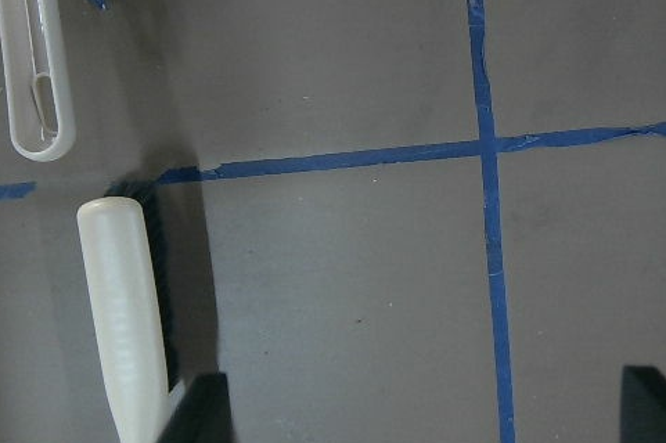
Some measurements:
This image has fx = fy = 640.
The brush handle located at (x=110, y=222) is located 27.8 centimetres from the end effector's fingertips.
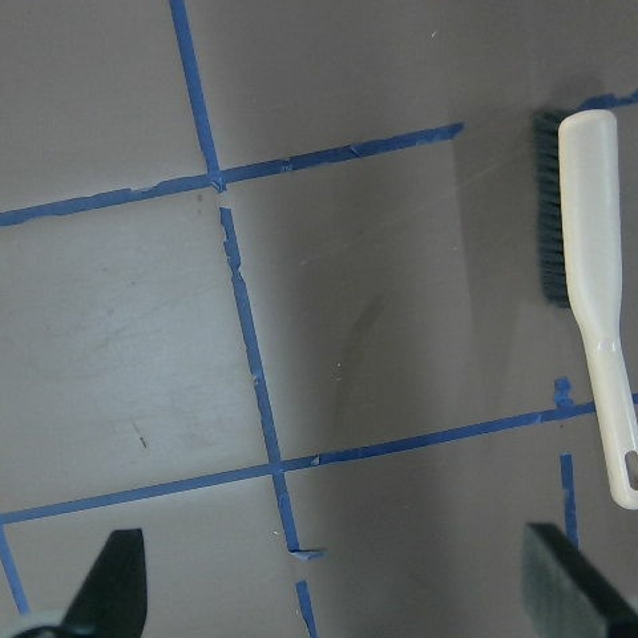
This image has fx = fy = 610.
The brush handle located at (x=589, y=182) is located 35.5 centimetres from the end effector's fingertips.
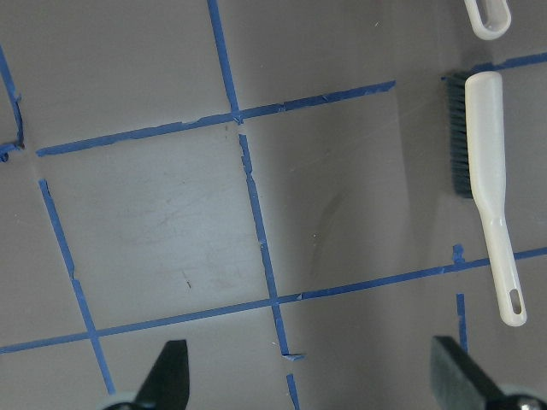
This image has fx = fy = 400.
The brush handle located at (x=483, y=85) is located 36.9 centimetres from the end effector's fingertips.
